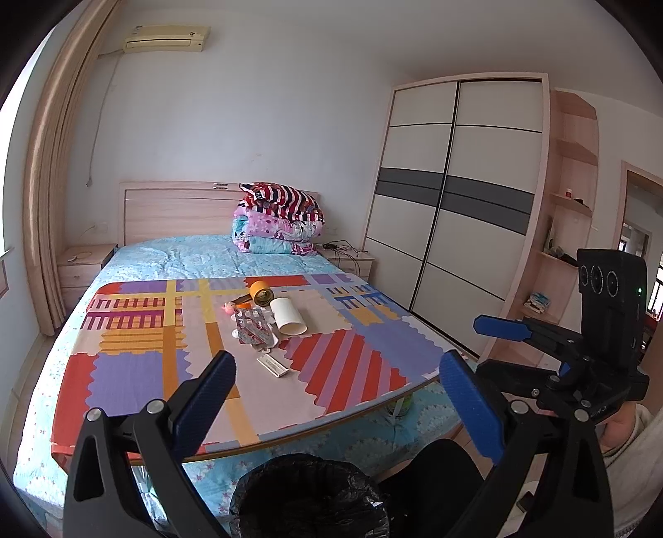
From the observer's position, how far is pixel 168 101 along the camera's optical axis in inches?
50.44

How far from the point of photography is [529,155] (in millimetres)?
1260

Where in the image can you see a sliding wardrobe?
(455, 207)

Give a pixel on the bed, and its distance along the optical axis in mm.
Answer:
(199, 254), 1525 mm

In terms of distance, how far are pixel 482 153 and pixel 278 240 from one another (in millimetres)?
1747

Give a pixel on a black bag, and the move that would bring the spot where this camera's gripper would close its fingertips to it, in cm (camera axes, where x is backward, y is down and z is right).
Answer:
(309,496), offset (-22.2, 37.0, -5.5)

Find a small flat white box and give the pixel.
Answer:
(272, 366)

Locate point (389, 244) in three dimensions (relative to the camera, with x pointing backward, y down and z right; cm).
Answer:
(-247.6, -38.2, 50.8)

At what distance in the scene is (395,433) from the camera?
59.6 centimetres

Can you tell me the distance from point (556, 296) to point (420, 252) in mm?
1322

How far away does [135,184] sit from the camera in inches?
55.09

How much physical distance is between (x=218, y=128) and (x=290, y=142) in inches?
25.82

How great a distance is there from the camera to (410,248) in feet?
7.448

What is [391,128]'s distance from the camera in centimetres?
232.3

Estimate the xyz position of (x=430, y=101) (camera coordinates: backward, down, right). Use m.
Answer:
(-1.871, -1.758, 0.889)

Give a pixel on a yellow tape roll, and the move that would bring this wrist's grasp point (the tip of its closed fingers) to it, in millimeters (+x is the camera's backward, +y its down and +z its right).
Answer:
[261, 291], offset (-411, -17, -170)

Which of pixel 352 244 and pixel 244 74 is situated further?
pixel 352 244

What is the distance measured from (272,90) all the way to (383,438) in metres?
2.471

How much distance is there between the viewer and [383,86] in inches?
84.40

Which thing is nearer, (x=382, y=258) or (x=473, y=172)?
(x=473, y=172)

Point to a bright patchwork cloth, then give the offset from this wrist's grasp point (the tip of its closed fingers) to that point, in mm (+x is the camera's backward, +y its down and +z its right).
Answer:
(136,372), offset (-151, 103, -311)

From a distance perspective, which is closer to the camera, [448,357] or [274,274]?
[448,357]

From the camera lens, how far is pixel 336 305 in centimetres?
64.1
